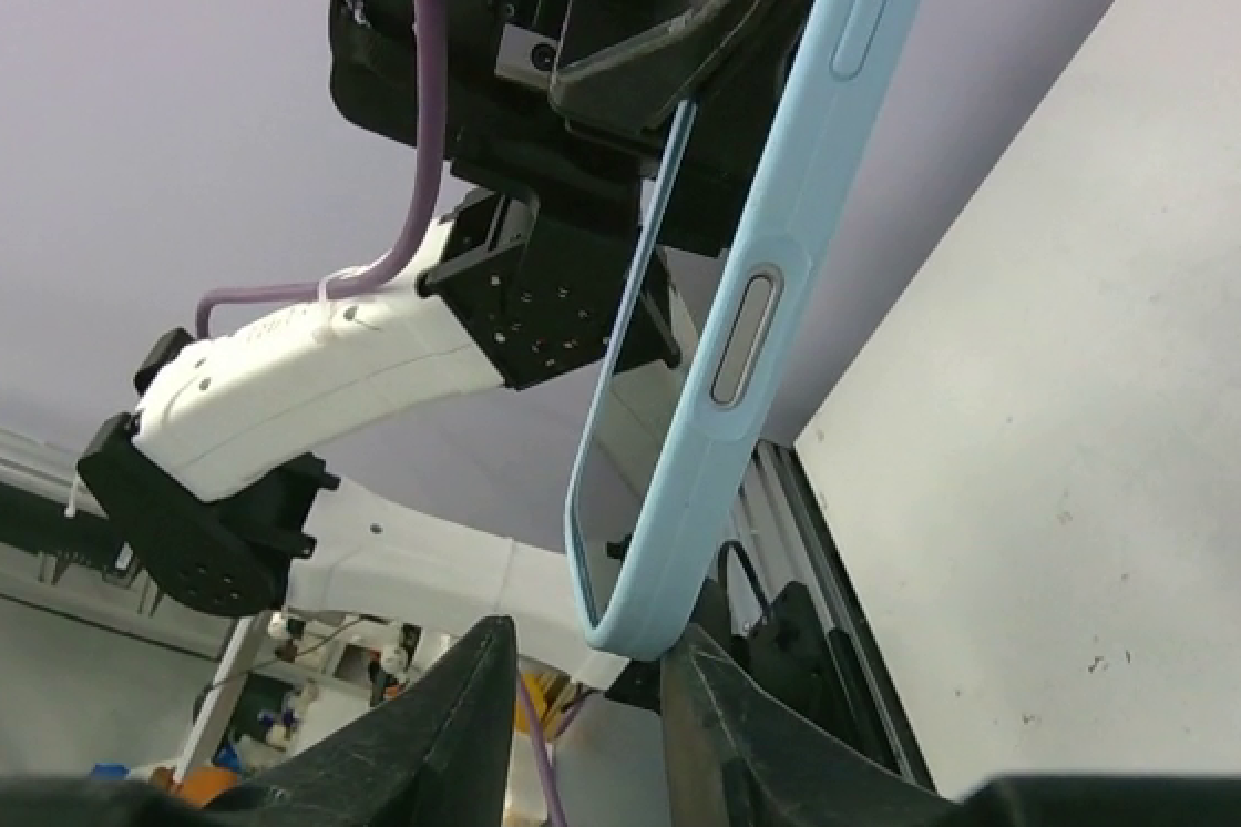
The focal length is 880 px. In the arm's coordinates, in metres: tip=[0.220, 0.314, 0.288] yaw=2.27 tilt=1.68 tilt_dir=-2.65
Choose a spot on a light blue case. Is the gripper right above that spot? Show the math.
Light blue case: pixel (854, 38)
Going straight down, the gripper lands: right of the picture
Gap right in the picture ≈ 0.094 m (measured in the arm's xy plane; from this camera angle, the point appears left of the landing spot)
Gap up in the picture ≈ 0.003 m
Picture right, in the arm's axes = (cos(yaw), sin(yaw)) = (cos(2.27), sin(2.27)) = (-0.644, 0.765)
Picture up, in the arm's axes = (-sin(yaw), cos(yaw)) = (-0.765, -0.644)
Move = gap right × picture right + gap up × picture up = 0.094 × (-0.644, 0.765) + 0.003 × (-0.765, -0.644) = (-0.063, 0.070) m
Goal = tip + move = (0.220, 0.314) + (-0.063, 0.070) = (0.157, 0.384) m
Distance to move = √((-0.063)² + 0.070²) = 0.094 m
Lined up (within 0.02 m)? 0.094 ≥ 0.02, so no
